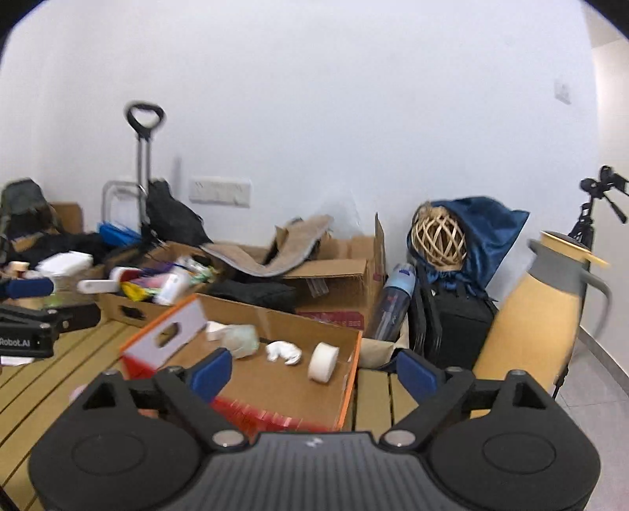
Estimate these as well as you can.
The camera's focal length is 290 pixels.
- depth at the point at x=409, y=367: 0.12 metres
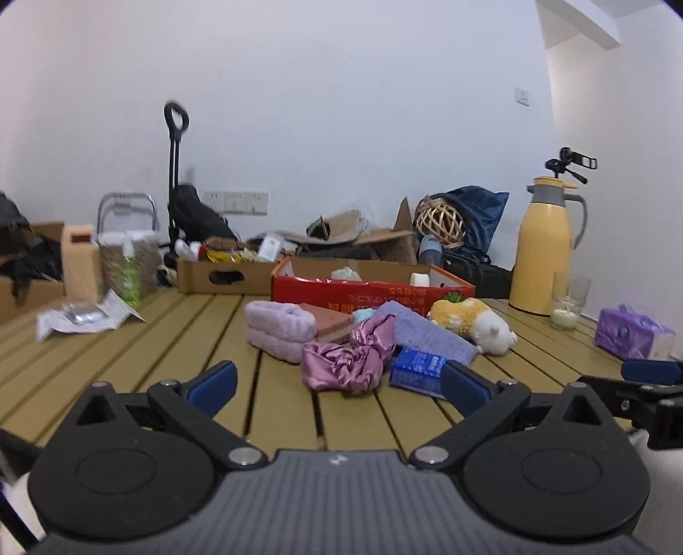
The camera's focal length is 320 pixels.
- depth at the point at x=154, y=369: 0.30 metres
